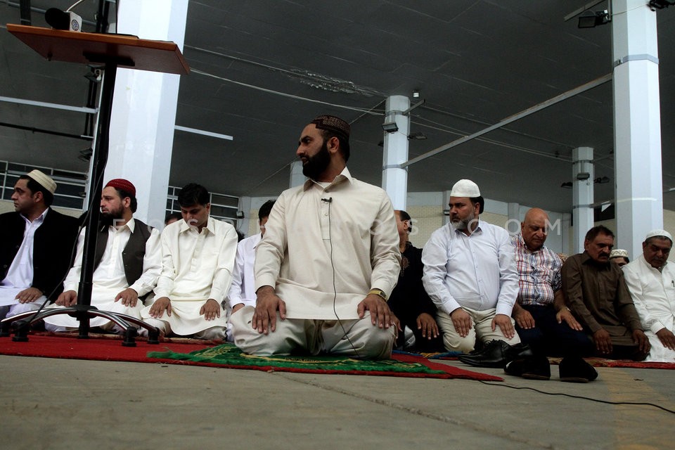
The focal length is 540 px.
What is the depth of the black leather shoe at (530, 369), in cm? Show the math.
Edges: (504, 368), (550, 372)
Physical size across the line of sight ≈ 17.5 cm
Size in pixels = √((550 - 504)² + (372 - 368)²) = 46 px
Distance from the camera = focal length × physical size / size in pixels = 540 × 17.5 / 46 = 205.4 cm
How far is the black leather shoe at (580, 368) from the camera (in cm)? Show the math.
Edges: (558, 372), (597, 372)
Physical size across the line of sight ≈ 14.4 cm
Size in pixels = 597 - 558 = 39 px
Distance from the camera = focal length × physical size / size in pixels = 540 × 14.4 / 39 = 199.4 cm
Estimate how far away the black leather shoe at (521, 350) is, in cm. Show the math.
Edges: (506, 355), (532, 351)
Physical size across the line of sight ≈ 11.8 cm
Size in pixels = √((532 - 506)² + (355 - 351)²) = 26 px
Distance from the camera = focal length × physical size / size in pixels = 540 × 11.8 / 26 = 245.1 cm
